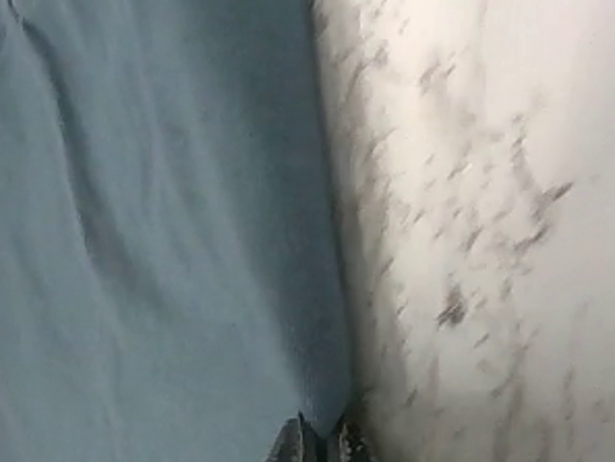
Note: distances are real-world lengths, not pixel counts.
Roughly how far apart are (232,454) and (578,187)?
99 mm

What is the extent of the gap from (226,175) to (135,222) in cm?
5.4

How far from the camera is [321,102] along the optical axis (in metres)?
0.152

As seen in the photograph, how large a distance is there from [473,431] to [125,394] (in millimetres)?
115

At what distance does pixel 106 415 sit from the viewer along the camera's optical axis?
223 millimetres

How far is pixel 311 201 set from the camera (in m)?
0.147

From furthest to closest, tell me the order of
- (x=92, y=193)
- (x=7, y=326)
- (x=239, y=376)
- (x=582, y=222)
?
1. (x=7, y=326)
2. (x=92, y=193)
3. (x=239, y=376)
4. (x=582, y=222)

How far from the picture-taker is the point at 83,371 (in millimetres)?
233

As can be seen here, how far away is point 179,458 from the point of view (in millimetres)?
193

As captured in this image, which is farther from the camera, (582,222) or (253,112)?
(253,112)

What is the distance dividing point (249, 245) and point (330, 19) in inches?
1.68

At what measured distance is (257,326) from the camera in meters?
0.154

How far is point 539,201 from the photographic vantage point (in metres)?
0.115

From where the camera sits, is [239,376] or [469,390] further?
[239,376]

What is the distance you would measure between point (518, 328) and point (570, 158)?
0.026 m

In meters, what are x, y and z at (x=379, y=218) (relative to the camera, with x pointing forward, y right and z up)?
(0.141, 0.013, 0.002)

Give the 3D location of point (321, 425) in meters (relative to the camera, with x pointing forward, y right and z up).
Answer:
(0.141, 0.003, -0.034)

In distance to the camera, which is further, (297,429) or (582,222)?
(297,429)

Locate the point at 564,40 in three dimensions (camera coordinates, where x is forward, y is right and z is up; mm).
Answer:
(111, 34, 25)

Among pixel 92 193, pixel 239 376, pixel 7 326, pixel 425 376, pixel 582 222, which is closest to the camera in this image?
pixel 582 222

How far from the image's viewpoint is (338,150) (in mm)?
149

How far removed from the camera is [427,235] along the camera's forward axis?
0.132 meters

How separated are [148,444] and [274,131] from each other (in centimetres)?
9.8
